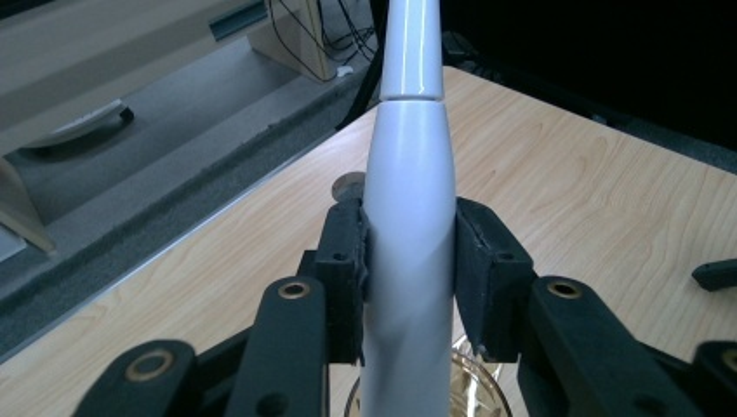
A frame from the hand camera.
Work out how far point (152, 46) is from the camera's viewpoint. Tell me briefly. Seen from the camera, point (152, 46) lies at a depth of 1133 mm.
Of point (459, 146) and point (266, 252), which is a longer way from the camera? Tell me briefly. Out of point (459, 146) and point (266, 252), the one further from the camera is point (459, 146).
What distance separates point (219, 70) from the camera? Tell me briefly. The distance from the camera to point (219, 70) is 1835 mm.
How far into the scene is point (171, 65), counting from the camera? Tell me briefly. The depth of point (171, 65) is 1198 mm.
